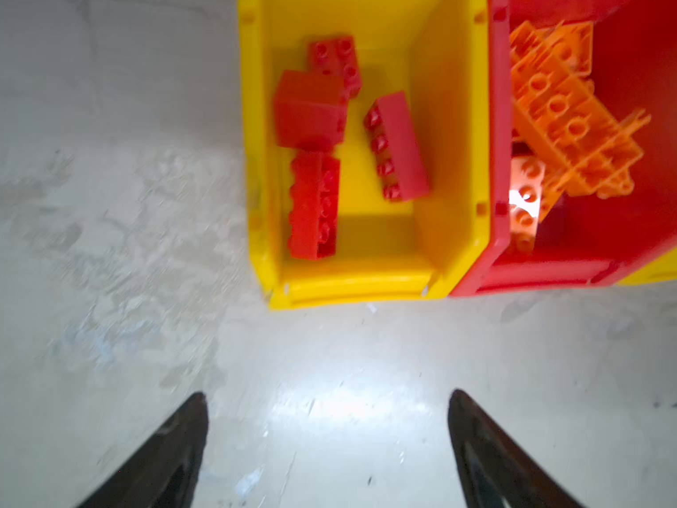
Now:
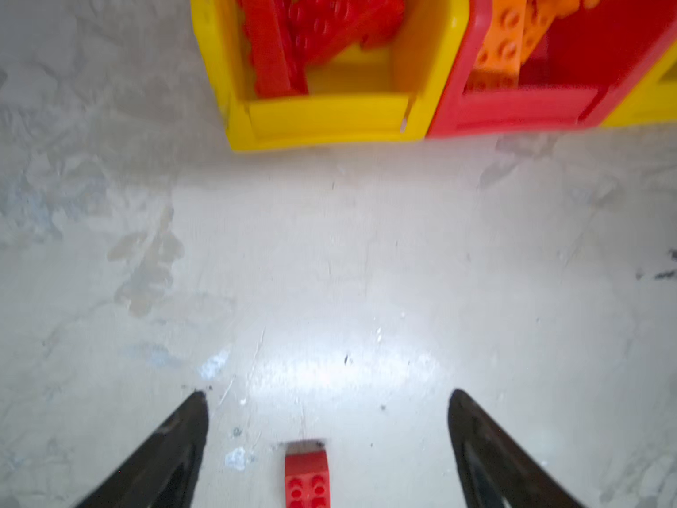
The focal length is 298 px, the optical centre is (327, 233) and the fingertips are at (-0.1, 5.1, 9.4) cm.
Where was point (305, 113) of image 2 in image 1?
[336, 285]
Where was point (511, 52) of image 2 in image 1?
[527, 221]
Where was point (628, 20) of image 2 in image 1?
[639, 218]
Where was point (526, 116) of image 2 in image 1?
[542, 279]
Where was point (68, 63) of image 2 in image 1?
[134, 218]
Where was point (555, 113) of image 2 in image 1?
[569, 276]
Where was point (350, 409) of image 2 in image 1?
out of view
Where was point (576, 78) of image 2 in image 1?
[590, 251]
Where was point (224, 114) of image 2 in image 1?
[268, 295]
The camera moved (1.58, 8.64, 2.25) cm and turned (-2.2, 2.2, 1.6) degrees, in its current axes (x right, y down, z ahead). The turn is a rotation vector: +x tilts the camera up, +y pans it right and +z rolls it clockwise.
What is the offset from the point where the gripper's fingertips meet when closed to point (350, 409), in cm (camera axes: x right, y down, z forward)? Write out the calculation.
In image 1: out of view, so can't triangulate
Depth by eye ≈ 22.9 cm
Right of the camera ≈ 1.8 cm
Down from the camera ≈ 12.8 cm
Offset = (right, down, depth) − fingertips = (1.8, 12.8, 22.9) − (-0.1, 5.1, 9.4) = (1.9, 7.7, 13.5) cm
Is that point where the fingertips would close? no
